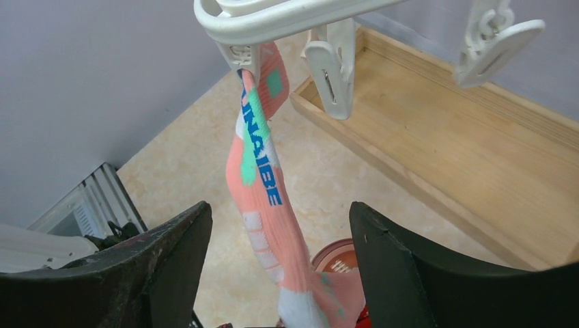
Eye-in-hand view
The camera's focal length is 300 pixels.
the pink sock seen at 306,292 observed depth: 19.0 centimetres
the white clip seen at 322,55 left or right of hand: Right
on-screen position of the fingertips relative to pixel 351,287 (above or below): Above
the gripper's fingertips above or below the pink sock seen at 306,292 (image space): Above
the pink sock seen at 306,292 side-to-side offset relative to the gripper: 1.5 centimetres to the right
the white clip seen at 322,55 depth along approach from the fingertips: 5.2 centimetres
